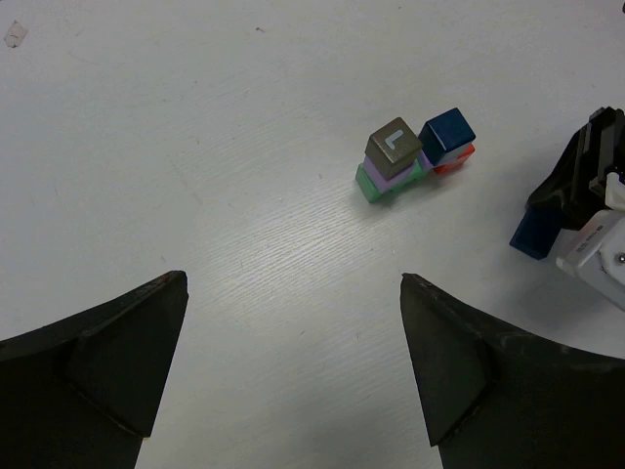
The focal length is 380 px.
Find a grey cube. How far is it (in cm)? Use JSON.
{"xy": [394, 147], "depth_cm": 27.8}
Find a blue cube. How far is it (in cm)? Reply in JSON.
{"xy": [445, 136], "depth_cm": 29.4}
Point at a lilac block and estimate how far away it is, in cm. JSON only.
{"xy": [381, 183], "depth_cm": 31.2}
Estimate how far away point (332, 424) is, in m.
0.321
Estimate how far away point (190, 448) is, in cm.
32.0
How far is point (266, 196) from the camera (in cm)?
36.6
